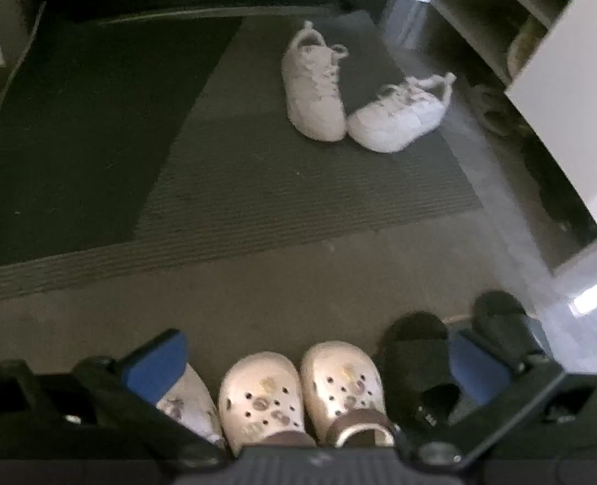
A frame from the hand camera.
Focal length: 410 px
Am I right that the point at (415,36) is closer to the camera than the point at (227,59), or not? True or false?
false

Am I right that the point at (368,416) is closer to the camera than the point at (474,283), or not? True or false?
true

Am I right that the point at (183,17) is closer to the camera than the point at (9,160), or not? True or false?
false

